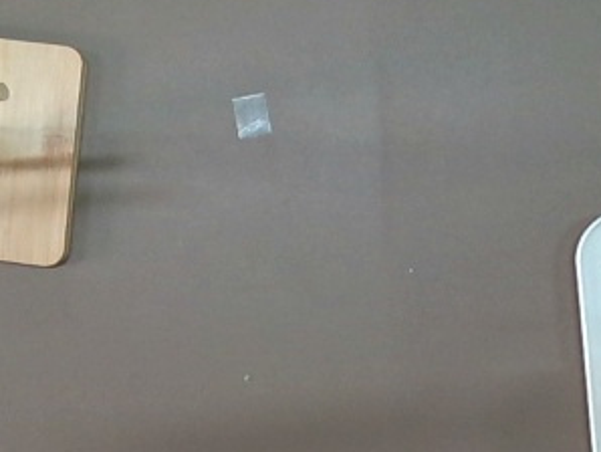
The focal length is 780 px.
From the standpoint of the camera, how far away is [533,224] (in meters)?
0.573

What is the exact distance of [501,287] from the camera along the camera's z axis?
57.2 cm

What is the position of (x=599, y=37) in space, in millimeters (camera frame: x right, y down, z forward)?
(210, -131, 576)

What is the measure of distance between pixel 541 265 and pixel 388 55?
18.6cm

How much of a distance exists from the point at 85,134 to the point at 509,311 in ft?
1.099

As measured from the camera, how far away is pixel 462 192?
574mm

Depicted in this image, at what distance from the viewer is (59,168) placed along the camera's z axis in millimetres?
571

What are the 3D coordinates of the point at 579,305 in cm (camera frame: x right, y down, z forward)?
(20.3, 5.9, 57.1)

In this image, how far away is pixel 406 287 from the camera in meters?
0.573

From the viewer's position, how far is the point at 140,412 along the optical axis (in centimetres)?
57.2

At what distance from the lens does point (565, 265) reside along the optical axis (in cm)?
57.2

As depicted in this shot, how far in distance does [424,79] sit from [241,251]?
0.179 m

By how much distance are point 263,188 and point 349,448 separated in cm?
20.3

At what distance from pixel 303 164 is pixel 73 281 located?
190mm

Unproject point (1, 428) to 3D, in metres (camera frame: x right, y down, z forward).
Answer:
(-0.228, 0.154, 0.574)

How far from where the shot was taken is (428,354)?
0.571 m

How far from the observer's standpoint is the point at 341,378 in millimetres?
571
